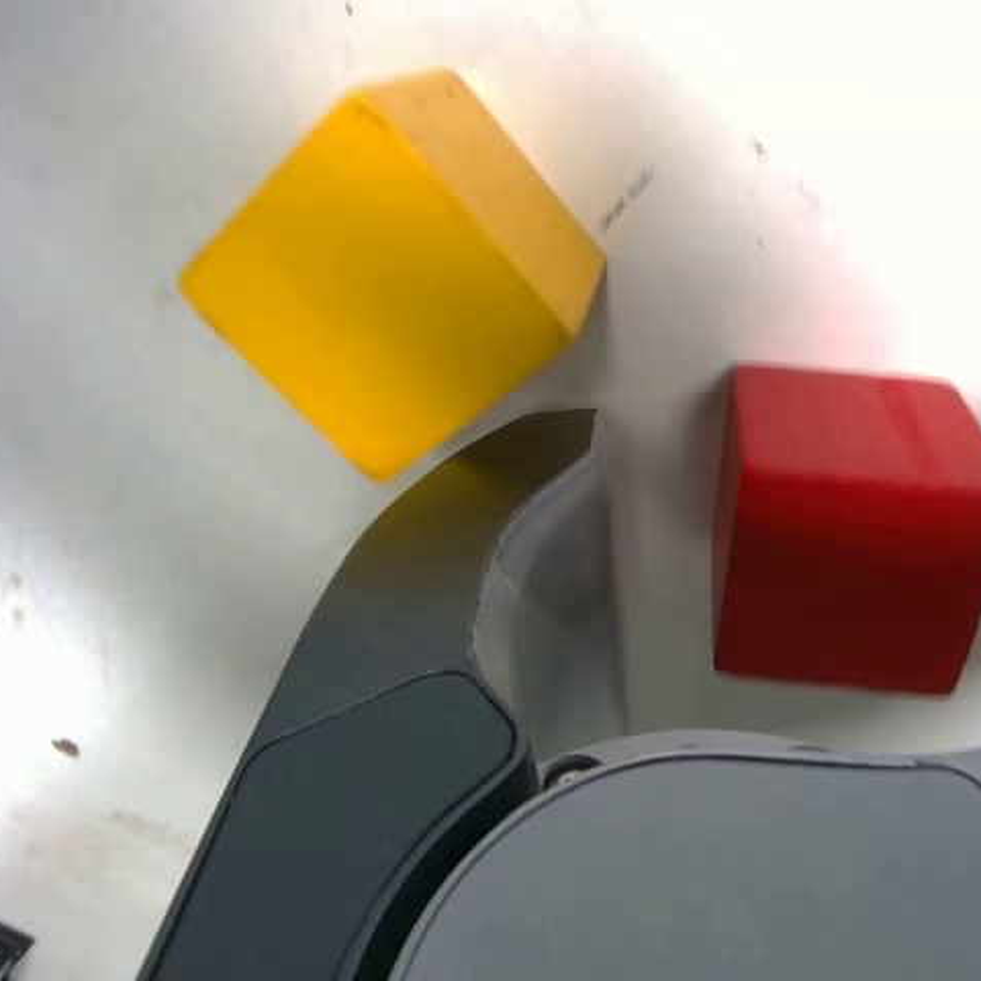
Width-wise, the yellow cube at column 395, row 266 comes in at 5.4 cm.
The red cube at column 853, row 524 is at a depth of 10.9 cm.
